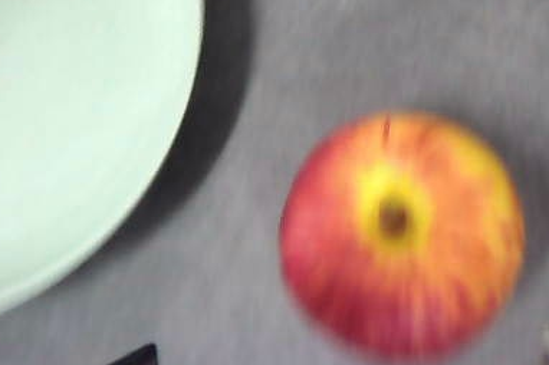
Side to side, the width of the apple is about 7 centimetres.
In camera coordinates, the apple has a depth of 18 centimetres.
